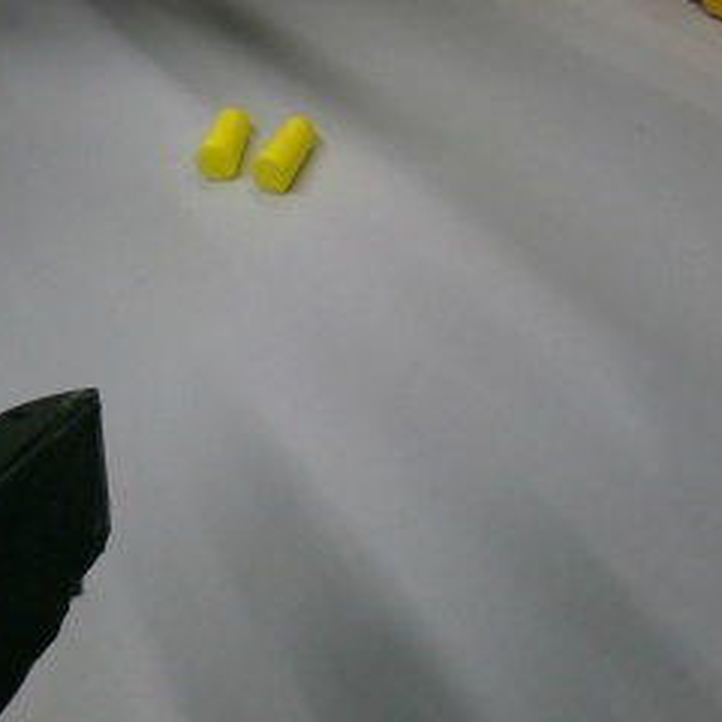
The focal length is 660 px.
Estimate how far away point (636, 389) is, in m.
0.14
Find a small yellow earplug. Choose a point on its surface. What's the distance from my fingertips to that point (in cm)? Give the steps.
Where the fingertips would meet: at (408, 399), depth ~ 11.2 cm
Small yellow earplug: at (275, 163), depth ~ 18.5 cm
Forward = object depth - fingertip depth = 18.5 - 11.2 = 7.3 cm
Right of the fingertips ~ -3.2 cm
Down from the fingertips ~ -6.2 cm
Straight-line distance = sqrt(forward**2 + right**2 + down**2) = sqrt(7.3**2 + (-3.2)**2 + (-6.2)**2) = 10.1 cm
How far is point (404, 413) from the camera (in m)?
0.14
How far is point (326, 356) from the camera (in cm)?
15.7
